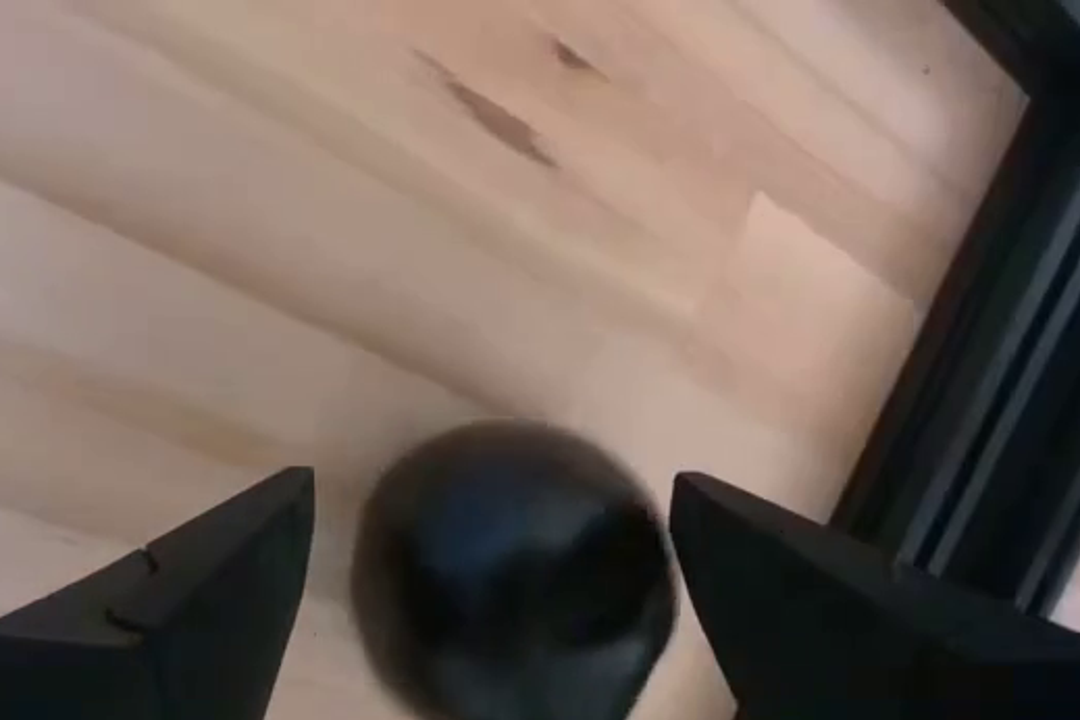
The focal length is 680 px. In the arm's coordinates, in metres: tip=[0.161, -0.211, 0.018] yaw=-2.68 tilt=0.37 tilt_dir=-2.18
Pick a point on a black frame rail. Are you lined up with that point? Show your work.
Black frame rail: pixel (1010, 356)
Where the gripper would land: (507, 494)
Error right in the picture ≈ 0.162 m
Error up in the picture ≈ 0.011 m
Picture right, in the arm's axes = (cos(yaw), sin(yaw)) = (cos(-2.68), sin(-2.68)) = (-0.895, -0.445)
Picture up, in the arm's axes = (-sin(yaw), cos(yaw)) = (0.445, -0.895)
Move = error right × picture right + error up × picture up = 0.162 × (-0.895, -0.445) + 0.011 × (0.445, -0.895) = (-0.140, -0.082) m
New position = tip + move = (0.161, -0.211) + (-0.140, -0.082) = (0.021, -0.293) m
Length of the move = √((-0.140)² + (-0.082)²) = 0.162 m
Lined up (within 0.02 m)? 0.162 ≥ 0.02, so no
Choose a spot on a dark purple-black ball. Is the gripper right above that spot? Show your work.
Dark purple-black ball: pixel (508, 583)
Where the gripper would land: (507, 494)
Error right in the picture ≈ -0.003 m
Error up in the picture ≈ -0.012 m
Picture right, in the arm's axes = (cos(yaw), sin(yaw)) = (cos(-2.68), sin(-2.68)) = (-0.895, -0.445)
Picture up, in the arm's axes = (-sin(yaw), cos(yaw)) = (0.445, -0.895)
Move = error right × picture right + error up × picture up = -0.003 × (-0.895, -0.445) + (-0.012) × (0.445, -0.895) = (-0.003, 0.012) m
New position = tip + move = (0.161, -0.211) + (-0.003, 0.012) = (0.158, -0.199) m
Length of the move = √((-0.003)² + 0.012²) = 0.012 m
Lined up (within 0.02 m)? 0.012 < 0.02, so yes
